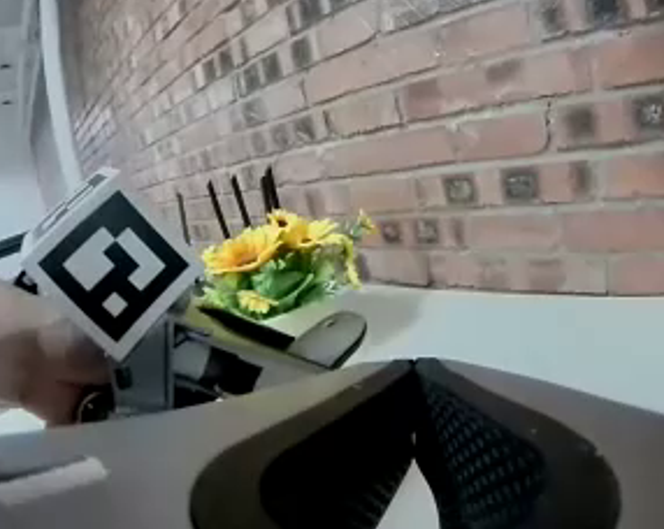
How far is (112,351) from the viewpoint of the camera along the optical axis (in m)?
0.16

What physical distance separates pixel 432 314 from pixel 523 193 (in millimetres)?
193

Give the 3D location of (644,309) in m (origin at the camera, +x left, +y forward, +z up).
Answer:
(-0.328, 0.290, -0.067)

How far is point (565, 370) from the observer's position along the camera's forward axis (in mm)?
281

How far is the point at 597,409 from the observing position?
0.07m

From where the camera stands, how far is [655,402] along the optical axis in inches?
8.01

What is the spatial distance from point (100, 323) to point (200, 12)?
754 millimetres

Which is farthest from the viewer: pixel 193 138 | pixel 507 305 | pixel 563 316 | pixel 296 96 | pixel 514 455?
pixel 193 138

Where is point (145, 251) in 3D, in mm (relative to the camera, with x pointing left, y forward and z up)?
(90, 167, 4)

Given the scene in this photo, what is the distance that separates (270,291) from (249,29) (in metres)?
0.49

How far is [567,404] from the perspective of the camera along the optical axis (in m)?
0.07

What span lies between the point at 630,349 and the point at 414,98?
37.7 cm

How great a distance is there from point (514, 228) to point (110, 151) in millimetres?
1585

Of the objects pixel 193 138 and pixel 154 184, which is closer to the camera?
pixel 193 138

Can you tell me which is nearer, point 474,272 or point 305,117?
point 474,272

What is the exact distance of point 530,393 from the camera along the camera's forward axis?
0.257 ft

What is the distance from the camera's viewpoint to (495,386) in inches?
3.37

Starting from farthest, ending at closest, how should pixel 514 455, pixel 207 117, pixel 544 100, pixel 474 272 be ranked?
pixel 207 117 > pixel 474 272 > pixel 544 100 > pixel 514 455

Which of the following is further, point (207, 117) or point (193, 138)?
point (193, 138)

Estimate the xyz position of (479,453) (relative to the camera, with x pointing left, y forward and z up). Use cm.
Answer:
(-3.3, 7.7, -4.7)

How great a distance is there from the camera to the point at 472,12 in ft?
0.99

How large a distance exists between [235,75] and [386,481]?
0.71 m

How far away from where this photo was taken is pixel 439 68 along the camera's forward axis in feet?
1.18
